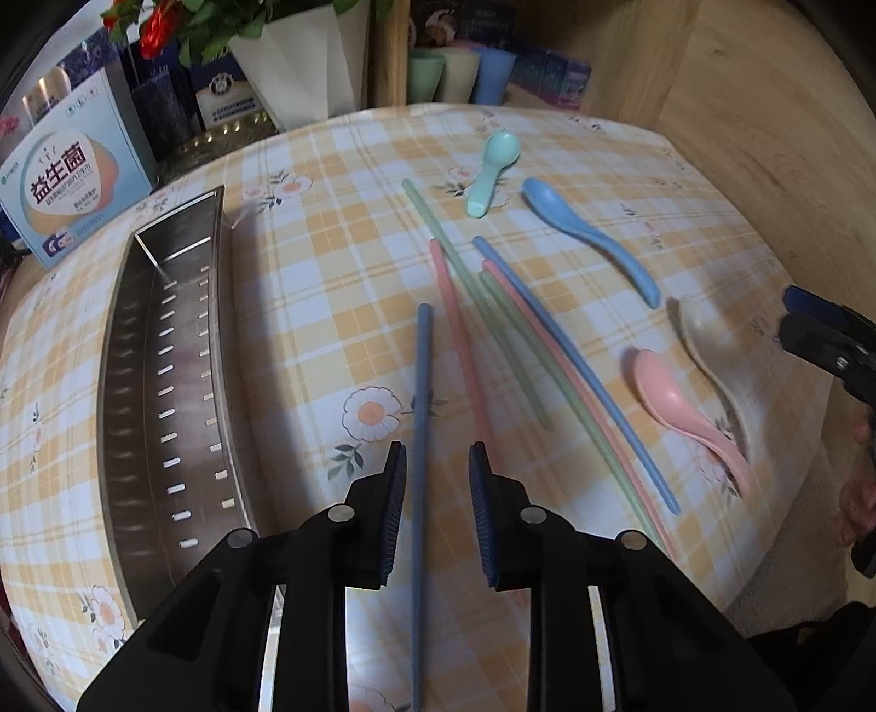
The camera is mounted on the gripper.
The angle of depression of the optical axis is 61°.
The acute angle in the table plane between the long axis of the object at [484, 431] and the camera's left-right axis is 77°.
